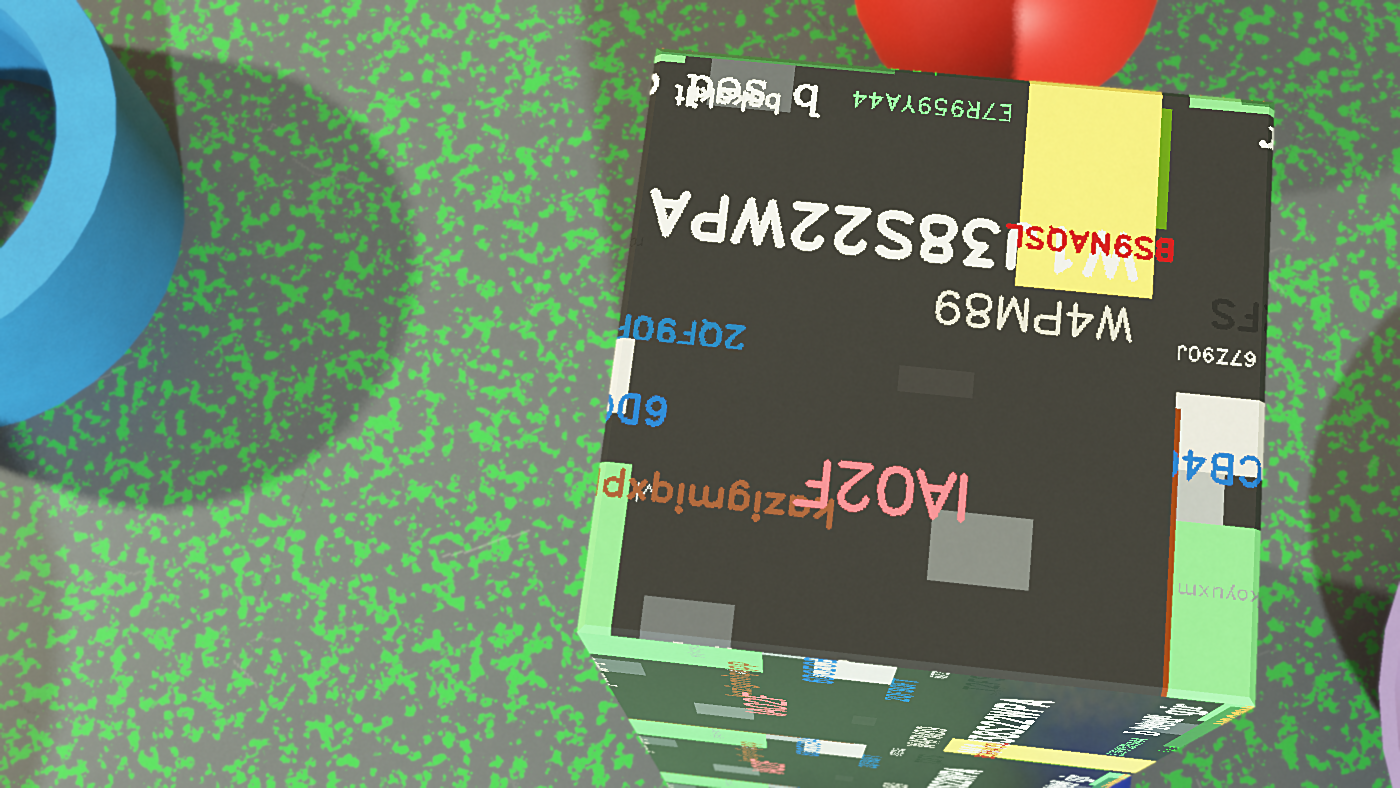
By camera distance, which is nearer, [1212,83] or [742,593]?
[742,593]

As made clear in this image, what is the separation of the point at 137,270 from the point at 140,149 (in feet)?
0.09

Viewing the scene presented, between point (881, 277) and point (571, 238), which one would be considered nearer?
point (881, 277)

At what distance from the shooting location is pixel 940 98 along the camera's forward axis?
220 millimetres

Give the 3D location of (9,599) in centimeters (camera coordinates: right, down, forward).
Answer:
(-15.1, 4.5, 41.5)

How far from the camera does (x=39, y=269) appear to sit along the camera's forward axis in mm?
386

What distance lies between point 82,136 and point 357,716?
135 mm

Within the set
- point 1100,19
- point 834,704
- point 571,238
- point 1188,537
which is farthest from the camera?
point 571,238

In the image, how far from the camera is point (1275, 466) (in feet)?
1.35

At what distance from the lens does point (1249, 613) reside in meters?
0.20

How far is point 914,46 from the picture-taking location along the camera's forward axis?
401mm

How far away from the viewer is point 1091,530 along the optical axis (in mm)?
205

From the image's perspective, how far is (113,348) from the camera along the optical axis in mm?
425

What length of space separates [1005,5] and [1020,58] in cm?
1.2

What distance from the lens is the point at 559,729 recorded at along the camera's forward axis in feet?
1.32

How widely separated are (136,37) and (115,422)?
0.10 m

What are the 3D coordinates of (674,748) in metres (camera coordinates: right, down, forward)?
(-0.004, 0.057, 0.307)
